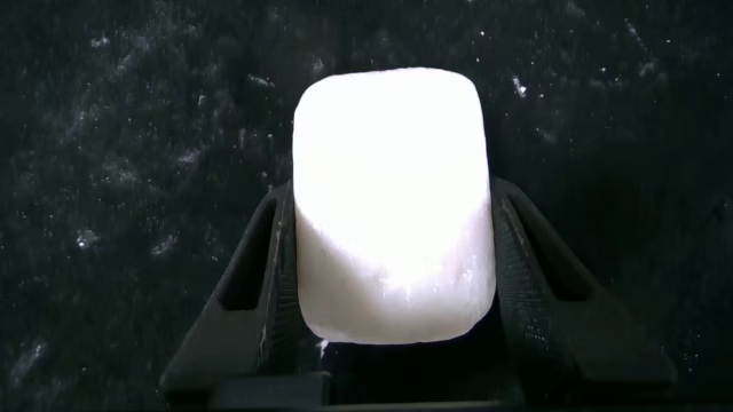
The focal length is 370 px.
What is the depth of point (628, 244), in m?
0.128
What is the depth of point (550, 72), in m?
0.140
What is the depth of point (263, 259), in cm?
9.9
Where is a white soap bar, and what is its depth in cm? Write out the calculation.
Location: (395, 232)
Edges: (385, 71), (400, 342)
Size in the image = sqrt((400 - 385)^2 + (342 - 71)^2) = 271 px
Real size: about 8.9 cm
Distance from the camera = focal length * real size / size in the image = 370 * 8.9 / 271 = 12.2 cm
